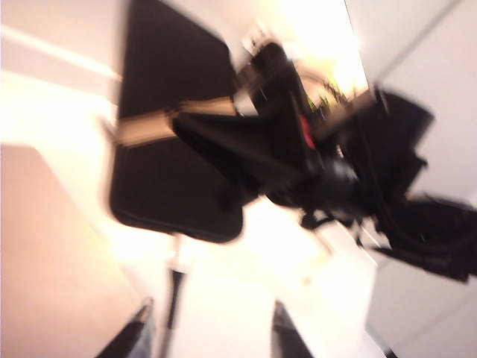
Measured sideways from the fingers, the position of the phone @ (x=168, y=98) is 1.5 inches to the left.
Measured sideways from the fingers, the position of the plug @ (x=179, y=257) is 0.9 inches to the left.
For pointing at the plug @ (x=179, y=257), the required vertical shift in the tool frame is down.
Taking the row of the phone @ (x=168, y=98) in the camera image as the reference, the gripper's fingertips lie below it.
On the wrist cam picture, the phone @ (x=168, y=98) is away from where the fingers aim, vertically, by 1.0 inches up.
